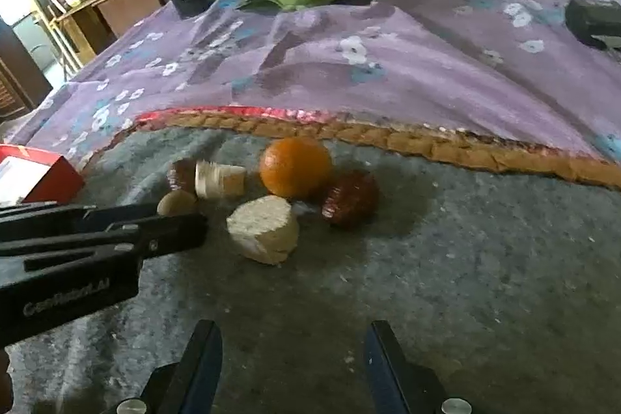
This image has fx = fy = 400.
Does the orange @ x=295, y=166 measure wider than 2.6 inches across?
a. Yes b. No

b.

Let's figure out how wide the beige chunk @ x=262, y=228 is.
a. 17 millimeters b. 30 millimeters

b.

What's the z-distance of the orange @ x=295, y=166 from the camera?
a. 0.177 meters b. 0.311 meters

a.

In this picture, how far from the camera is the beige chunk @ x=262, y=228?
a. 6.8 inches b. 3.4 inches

a.

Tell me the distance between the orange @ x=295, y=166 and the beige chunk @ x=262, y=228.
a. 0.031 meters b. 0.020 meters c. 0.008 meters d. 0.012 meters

a.

